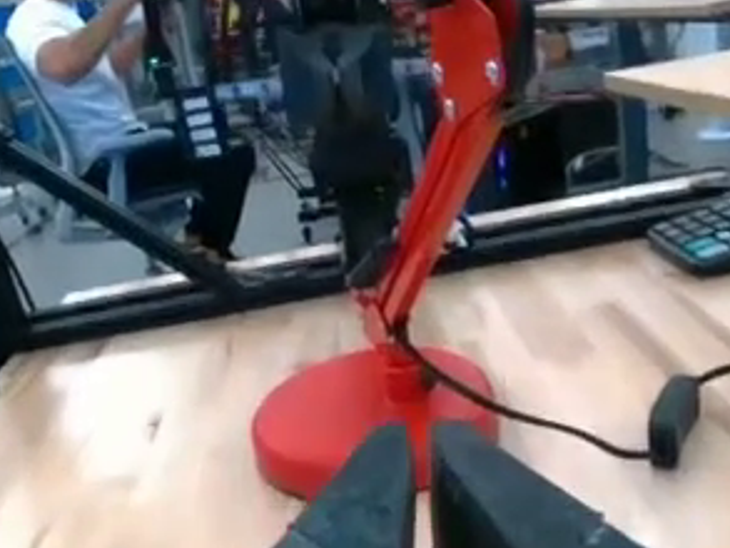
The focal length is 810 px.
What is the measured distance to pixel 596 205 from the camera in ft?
2.725

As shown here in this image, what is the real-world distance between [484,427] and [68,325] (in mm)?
488

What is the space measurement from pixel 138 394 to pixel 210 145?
211.2cm

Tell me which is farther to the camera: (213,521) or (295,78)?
(295,78)

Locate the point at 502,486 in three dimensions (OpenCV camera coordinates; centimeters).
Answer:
(1.4, 2.3, 8.4)

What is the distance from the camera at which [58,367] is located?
0.714 meters

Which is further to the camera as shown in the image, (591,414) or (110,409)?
(110,409)

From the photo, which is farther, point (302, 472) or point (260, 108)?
point (260, 108)

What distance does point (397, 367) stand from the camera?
0.450m

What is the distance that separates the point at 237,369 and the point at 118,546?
0.740 ft

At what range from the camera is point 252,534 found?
16.24 inches

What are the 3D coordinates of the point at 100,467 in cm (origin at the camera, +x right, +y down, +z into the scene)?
(-17.5, 12.8, 52.0)

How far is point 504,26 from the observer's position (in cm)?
27.4

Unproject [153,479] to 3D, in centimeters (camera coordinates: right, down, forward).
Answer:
(-13.2, 12.8, 48.9)

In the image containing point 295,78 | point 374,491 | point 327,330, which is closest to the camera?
point 374,491

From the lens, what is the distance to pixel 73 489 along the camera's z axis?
497mm

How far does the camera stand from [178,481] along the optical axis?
0.480m

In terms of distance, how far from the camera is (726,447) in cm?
41.1

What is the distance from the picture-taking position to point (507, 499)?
8.0cm

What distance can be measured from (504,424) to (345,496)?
40.7 cm

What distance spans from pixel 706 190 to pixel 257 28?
18.63 inches

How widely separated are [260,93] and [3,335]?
38.8 centimetres

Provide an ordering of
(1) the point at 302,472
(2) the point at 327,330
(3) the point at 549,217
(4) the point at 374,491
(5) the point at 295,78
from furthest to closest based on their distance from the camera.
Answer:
(3) the point at 549,217 → (2) the point at 327,330 → (5) the point at 295,78 → (1) the point at 302,472 → (4) the point at 374,491
